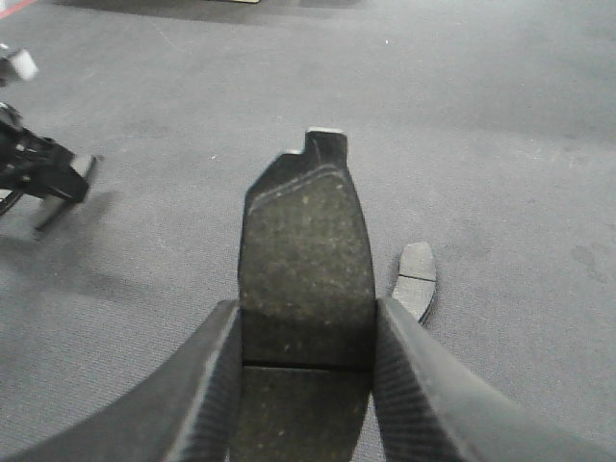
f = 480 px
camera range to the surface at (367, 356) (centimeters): 11.9
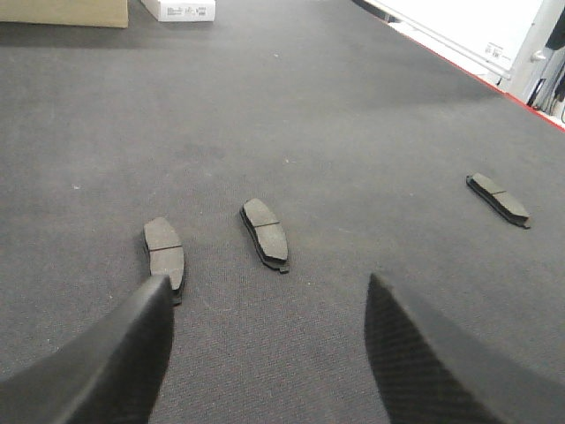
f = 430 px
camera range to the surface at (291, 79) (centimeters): 87.9
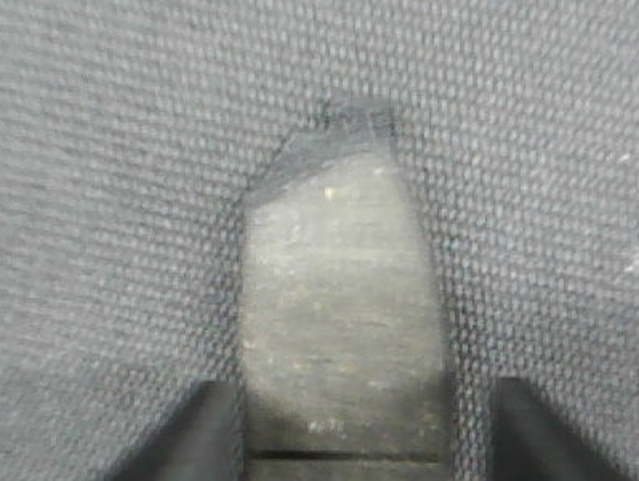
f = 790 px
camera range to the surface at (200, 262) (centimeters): 15.1
